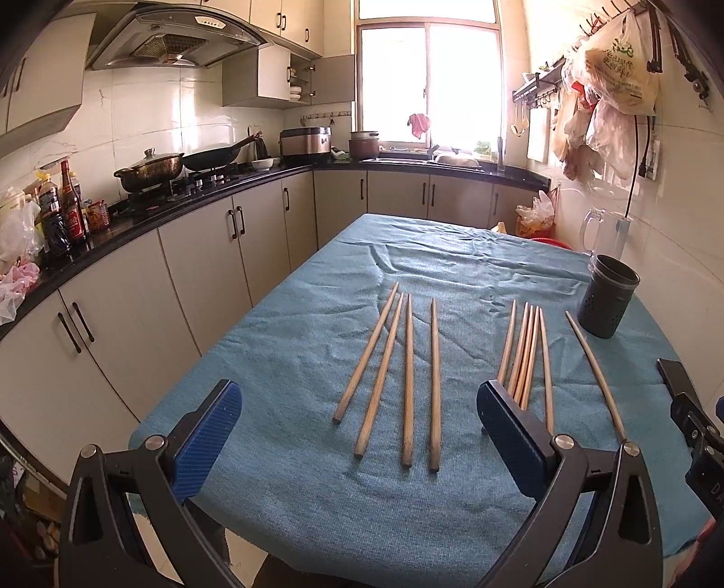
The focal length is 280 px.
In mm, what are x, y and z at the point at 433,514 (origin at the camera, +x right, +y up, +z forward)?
(49, -141, 140)

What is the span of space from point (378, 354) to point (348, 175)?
1.527 meters

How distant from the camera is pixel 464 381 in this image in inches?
9.87

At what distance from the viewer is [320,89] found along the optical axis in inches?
68.38

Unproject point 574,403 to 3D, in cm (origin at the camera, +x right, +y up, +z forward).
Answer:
(22.1, -10.5, 21.0)

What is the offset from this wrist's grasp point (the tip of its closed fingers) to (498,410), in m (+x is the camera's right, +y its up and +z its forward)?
(0.051, -0.005, -0.042)

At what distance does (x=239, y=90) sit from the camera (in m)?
1.224

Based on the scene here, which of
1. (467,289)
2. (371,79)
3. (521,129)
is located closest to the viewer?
(467,289)

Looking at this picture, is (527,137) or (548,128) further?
(527,137)

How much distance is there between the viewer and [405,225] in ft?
2.128

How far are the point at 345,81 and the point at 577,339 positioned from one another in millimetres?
2268

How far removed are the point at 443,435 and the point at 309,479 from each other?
11.0 centimetres

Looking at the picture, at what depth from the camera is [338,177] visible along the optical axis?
1.593 meters

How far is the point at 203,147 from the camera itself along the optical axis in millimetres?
1298

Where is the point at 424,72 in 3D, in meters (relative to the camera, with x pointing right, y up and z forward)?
(0.491, 1.744, 1.544)

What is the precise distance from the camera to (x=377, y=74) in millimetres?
1651

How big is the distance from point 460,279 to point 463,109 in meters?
1.924

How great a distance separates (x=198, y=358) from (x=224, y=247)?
0.467 meters

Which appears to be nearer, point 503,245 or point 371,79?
point 503,245

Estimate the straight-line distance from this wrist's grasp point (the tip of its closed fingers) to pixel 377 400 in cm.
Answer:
11.3

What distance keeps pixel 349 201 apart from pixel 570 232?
1269 millimetres

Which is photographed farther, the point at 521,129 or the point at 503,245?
the point at 521,129

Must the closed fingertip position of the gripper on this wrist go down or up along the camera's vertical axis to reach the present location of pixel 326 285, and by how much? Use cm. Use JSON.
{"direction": "up", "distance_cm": 5.8}

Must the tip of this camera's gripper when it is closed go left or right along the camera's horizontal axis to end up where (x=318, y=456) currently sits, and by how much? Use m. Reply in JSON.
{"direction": "left", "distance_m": 0.031}

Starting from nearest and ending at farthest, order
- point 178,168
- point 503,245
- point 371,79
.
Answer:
point 503,245 < point 178,168 < point 371,79

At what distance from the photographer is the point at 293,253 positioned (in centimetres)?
161.0

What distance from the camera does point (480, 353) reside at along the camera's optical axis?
28.5 cm
